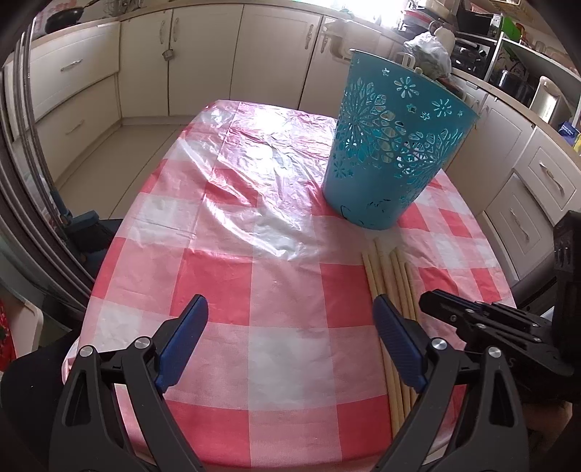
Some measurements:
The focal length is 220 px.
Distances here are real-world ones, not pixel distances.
As the crow flies, the spot at (459, 243) to the spot at (268, 240) is 26.8 cm.
The camera's distance to the spot at (164, 93) comes out to 91.2 cm.
In camera coordinates, the spot at (269, 224) has a depth of 19.9 cm.
The estimated depth of the spot at (212, 326) from the camera is 13.1 cm.
The depth of the spot at (197, 365) is 11.2 cm.
The distance between the lens and the spot at (370, 90) is 13.4 cm.
In this image, the depth of the spot at (268, 240) is roughly 18.8 cm.
The distance of the spot at (212, 326) from the spot at (164, 93) is about 132.5 cm.
